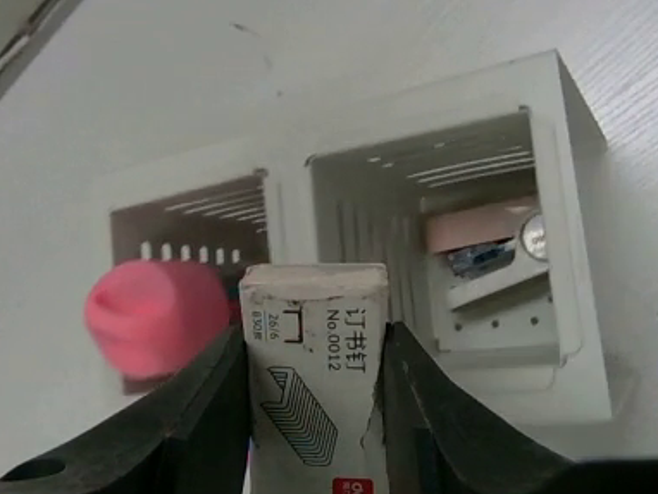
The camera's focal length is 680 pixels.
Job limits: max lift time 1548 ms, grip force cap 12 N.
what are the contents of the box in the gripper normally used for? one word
Fastening
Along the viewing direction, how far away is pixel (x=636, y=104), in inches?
12.1 inches
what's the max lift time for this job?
The max lift time is 1548 ms.
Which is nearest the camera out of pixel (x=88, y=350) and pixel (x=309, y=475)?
pixel (x=309, y=475)
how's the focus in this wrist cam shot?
a bit soft overall
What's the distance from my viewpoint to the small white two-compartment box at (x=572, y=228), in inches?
7.5 inches
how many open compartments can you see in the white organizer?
two
